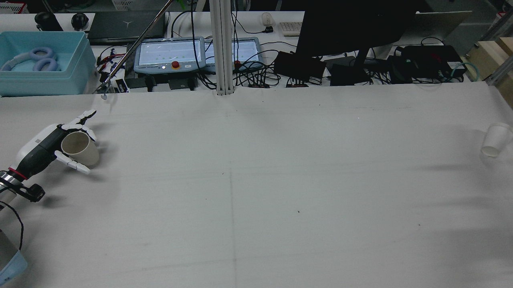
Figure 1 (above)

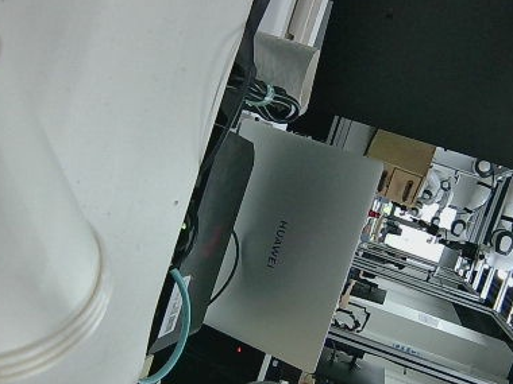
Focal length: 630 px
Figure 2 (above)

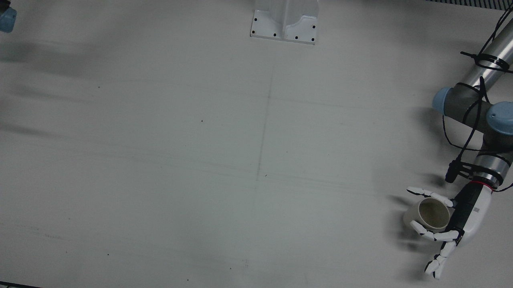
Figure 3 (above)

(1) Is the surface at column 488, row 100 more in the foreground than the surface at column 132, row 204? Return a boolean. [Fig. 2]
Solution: False
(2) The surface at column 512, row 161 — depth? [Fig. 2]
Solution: I'd say 70.7 cm.
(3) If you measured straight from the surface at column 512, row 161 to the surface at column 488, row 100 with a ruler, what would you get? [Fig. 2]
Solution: Best guess: 7.5 cm.
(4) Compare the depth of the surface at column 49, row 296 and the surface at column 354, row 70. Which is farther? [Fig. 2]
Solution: The surface at column 354, row 70, I'd say.
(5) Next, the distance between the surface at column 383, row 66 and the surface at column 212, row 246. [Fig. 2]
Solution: 29.4 cm
